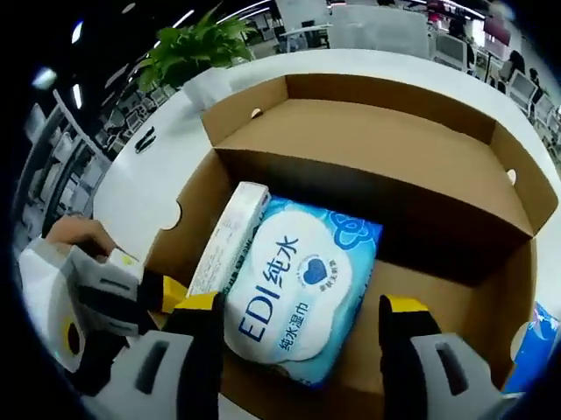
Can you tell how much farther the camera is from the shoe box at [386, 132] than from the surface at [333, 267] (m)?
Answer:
0.027
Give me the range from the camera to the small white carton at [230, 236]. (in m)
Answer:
0.135
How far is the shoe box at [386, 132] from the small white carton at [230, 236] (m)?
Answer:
0.156
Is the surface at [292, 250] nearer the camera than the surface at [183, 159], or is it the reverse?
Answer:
surface at [292, 250]
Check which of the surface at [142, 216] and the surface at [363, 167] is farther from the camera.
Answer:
surface at [142, 216]
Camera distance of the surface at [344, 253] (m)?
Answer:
0.110
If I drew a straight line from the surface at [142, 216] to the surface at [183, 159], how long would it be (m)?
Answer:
0.161
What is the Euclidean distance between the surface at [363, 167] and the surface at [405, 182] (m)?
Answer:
0.027
